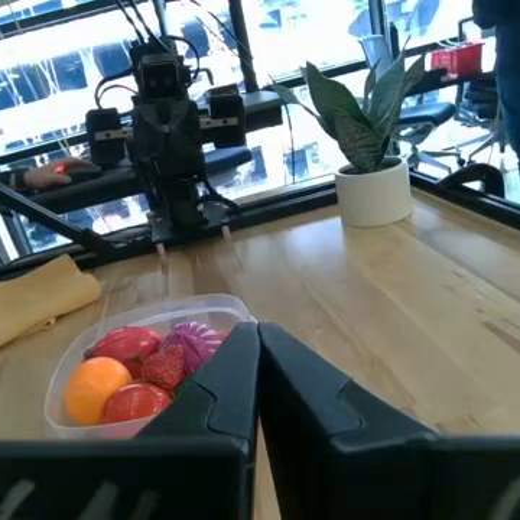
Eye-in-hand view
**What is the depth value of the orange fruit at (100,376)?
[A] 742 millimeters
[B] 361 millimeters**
[B] 361 millimeters

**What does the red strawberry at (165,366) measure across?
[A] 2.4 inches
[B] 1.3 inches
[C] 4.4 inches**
[B] 1.3 inches

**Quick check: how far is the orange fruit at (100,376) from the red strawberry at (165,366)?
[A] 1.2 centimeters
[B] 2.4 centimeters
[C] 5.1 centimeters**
[C] 5.1 centimeters

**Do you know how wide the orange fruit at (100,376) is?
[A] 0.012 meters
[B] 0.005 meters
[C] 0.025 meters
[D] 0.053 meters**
[D] 0.053 meters

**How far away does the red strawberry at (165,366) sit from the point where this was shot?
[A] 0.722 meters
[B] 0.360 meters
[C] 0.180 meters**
[B] 0.360 meters

